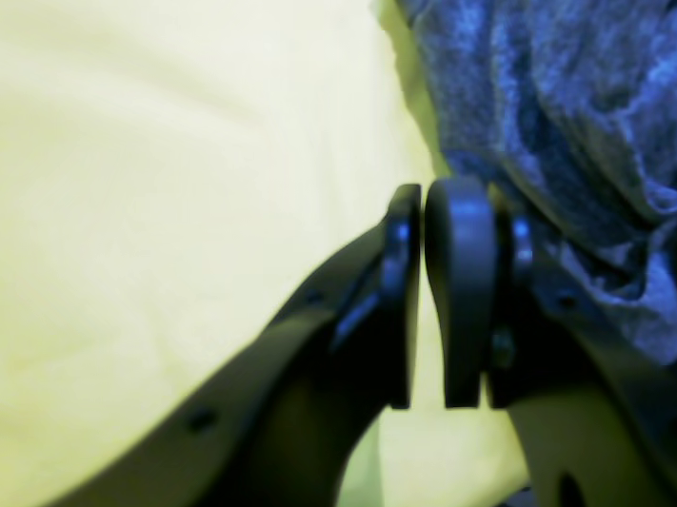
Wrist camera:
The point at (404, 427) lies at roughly 18 cm from the camera.
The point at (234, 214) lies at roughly 18 cm from the camera.
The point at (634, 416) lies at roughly 6 cm from the camera.
